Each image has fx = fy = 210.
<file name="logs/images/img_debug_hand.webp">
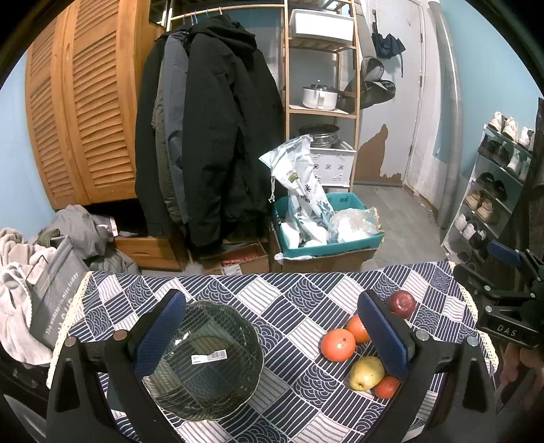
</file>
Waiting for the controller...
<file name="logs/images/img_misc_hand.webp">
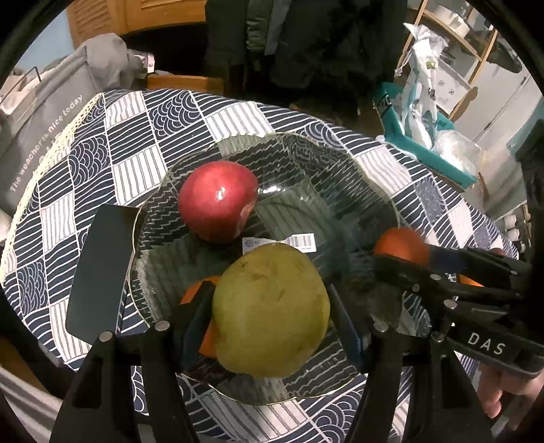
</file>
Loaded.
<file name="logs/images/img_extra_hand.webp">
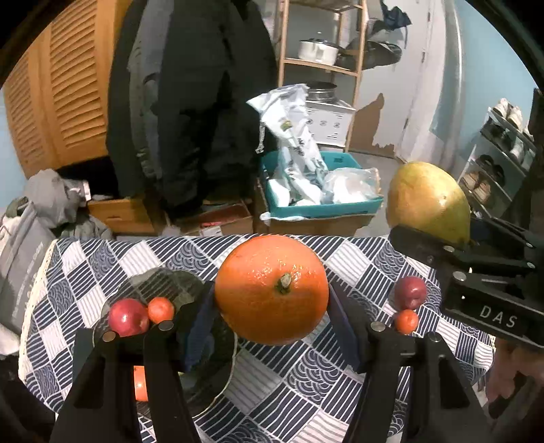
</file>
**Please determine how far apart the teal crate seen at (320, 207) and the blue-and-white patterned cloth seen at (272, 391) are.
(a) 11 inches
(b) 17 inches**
(b)

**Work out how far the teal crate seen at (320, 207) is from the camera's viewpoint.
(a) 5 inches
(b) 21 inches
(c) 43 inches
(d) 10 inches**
(b)

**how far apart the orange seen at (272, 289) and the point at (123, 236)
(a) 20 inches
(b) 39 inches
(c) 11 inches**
(b)

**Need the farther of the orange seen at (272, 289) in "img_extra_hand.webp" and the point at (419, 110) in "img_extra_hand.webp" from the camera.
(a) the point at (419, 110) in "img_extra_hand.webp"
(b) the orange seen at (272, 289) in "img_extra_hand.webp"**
(a)

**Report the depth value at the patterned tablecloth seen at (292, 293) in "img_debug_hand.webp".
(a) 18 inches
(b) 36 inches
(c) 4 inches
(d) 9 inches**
(a)

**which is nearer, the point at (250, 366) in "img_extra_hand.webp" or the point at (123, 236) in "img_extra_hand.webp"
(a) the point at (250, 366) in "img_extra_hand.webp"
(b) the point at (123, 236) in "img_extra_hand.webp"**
(a)

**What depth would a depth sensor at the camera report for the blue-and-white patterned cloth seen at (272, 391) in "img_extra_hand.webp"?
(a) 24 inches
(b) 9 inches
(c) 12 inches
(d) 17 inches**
(b)

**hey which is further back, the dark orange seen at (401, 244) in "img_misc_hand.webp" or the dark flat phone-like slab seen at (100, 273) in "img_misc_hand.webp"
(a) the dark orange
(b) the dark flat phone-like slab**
(b)

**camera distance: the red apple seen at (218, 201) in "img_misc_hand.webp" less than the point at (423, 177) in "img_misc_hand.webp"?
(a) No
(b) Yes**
(b)

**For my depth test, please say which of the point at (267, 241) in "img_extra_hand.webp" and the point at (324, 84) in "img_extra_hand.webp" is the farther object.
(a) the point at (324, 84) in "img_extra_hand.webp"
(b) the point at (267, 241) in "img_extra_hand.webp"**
(a)

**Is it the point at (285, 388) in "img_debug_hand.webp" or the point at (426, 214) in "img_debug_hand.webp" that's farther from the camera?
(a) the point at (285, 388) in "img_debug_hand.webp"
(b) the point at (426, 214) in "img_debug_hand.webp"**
(b)

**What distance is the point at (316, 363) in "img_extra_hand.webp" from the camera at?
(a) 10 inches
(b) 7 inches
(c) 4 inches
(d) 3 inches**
(a)

